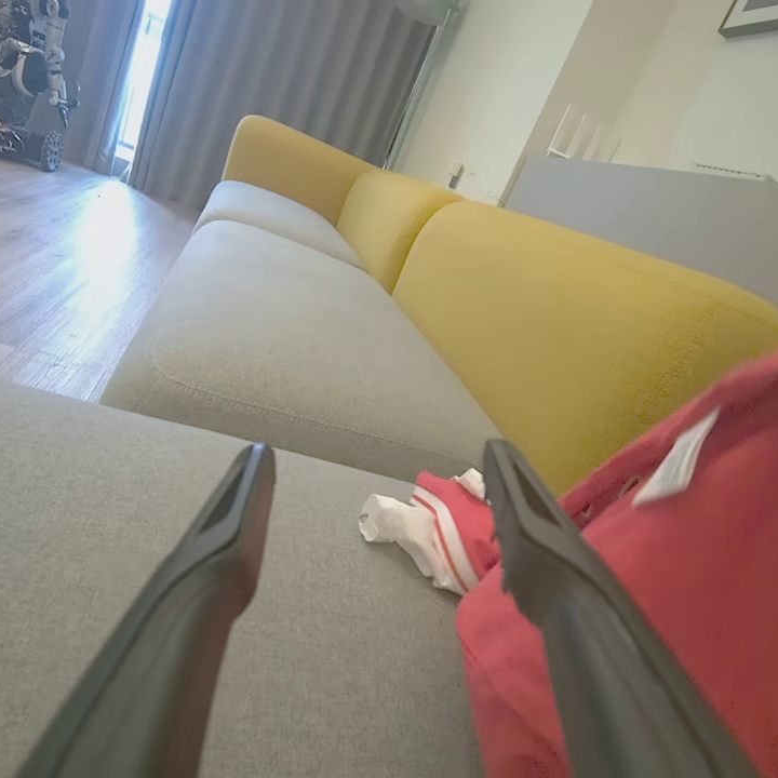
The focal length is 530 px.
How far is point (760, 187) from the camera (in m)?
0.94
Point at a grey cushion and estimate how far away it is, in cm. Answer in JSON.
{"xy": [281, 358], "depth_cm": 68.2}
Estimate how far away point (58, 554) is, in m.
0.27
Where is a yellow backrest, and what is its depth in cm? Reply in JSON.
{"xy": [588, 333], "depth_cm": 78.5}
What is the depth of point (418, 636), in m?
0.31
